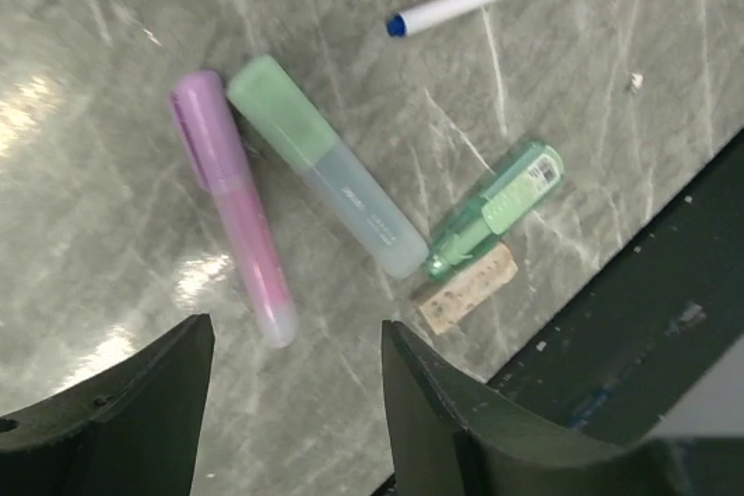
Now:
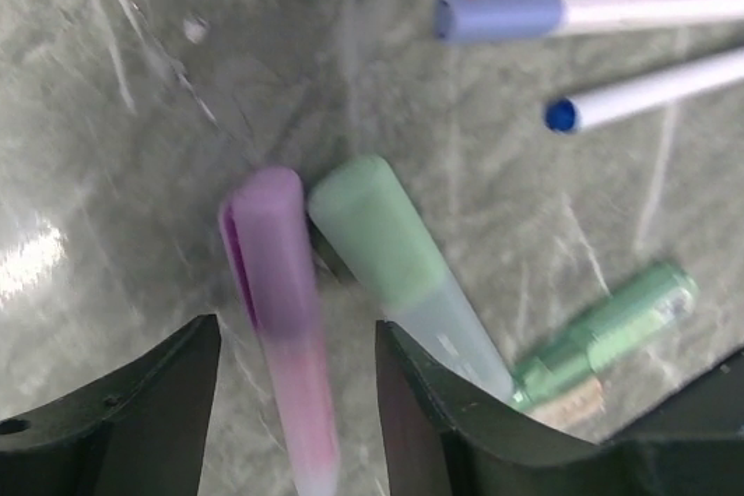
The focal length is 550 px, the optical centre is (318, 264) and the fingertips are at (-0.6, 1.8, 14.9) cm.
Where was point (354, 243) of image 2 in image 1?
[258, 112]
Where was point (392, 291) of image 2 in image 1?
[294, 146]
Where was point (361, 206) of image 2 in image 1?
[256, 84]
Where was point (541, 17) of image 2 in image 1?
out of view
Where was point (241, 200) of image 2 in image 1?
[179, 87]
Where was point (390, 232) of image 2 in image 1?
[281, 101]
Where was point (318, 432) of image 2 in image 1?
[265, 271]
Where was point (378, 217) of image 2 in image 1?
[269, 91]
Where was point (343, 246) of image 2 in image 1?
[253, 117]
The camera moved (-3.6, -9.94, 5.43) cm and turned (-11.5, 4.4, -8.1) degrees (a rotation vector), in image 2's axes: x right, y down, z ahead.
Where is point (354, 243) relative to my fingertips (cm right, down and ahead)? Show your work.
Match in image 1: (258, 112)
Lens distortion: small
With the camera's turn undone = (258, 112) rotated by (11.5, -4.4, 8.1) degrees = (240, -29)
Disparity in y = -29 − 243 = -272 px
Pixels from centre = -29 − 264 = -293 px
Depth = (focal length × move down − pixels from centre × move ahead) ÷ disparity = (550 × (-9.94) − (-293) × 5.43) ÷ (-272) = (-5467 − (-1590.99)) ÷ (-272) = -3876.01 ÷ (-272) = 14.3 cm
Right of the camera = (x − centre x) × depth ÷ focal length = (354 − 318) × 14.3 ÷ 550 = 0.9 cm
Down from the camera = (y − centre y) × depth ÷ focal length = (243 − 264) × 14.3 ÷ 550 = -0.5 cm
From the fingertips = (right, down, depth) − fingertips = (0.9, -0.5, 14.3) − (-0.6, 1.8, 14.9) = (1.5, -2.3, -0.6) cm
Would closing now pinch that exact spot? no
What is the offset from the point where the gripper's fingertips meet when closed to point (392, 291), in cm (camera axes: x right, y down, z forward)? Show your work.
Match in image 1: (294, 146)
Lens distortion: small
With the camera's turn undone = (294, 146) rotated by (11.5, -4.4, 8.1) degrees = (275, 17)
Disparity in y = 17 − 291 = -274 px
Pixels from centre = 17 − 264 = -247 px
Depth = (focal length × move down − pixels from centre × move ahead) ÷ disparity = (550 × (-9.94) − (-247) × 5.43) ÷ (-274) = (-5467 − (-1341.21)) ÷ (-274) = -4125.79 ÷ (-274) = 15.1 cm
Right of the camera = (x − centre x) × depth ÷ focal length = (392 − 318) × 15.1 ÷ 550 = 2.0 cm
Down from the camera = (y − centre y) × depth ÷ focal length = (291 − 264) × 15.1 ÷ 550 = 0.7 cm
From the fingertips = (right, down, depth) − fingertips = (2.0, 0.7, 15.1) − (-0.6, 1.8, 14.9) = (2.6, -1.1, 0.2) cm
Would closing now pinch that exact spot? maybe
